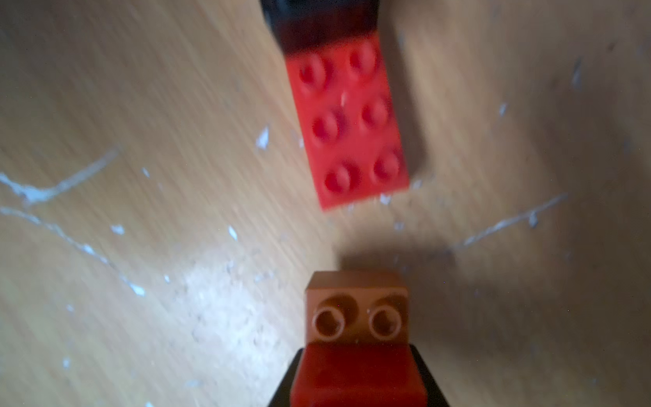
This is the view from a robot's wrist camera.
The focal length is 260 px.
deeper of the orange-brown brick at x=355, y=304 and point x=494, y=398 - point x=494, y=398
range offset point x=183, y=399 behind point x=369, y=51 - 33 mm
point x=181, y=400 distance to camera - 118 mm
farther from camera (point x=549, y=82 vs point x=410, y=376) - point x=549, y=82
